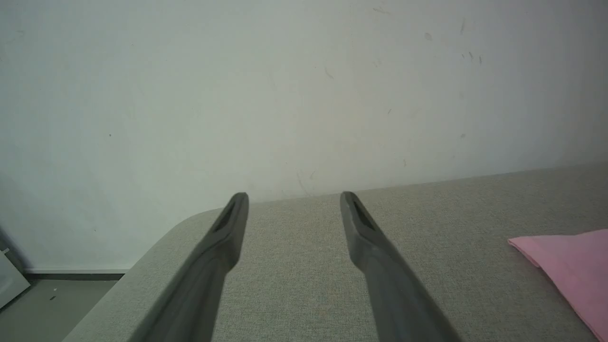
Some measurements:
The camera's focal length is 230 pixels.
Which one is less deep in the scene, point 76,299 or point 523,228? point 523,228
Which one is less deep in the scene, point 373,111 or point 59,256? point 373,111
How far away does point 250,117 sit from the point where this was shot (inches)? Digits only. 21.7
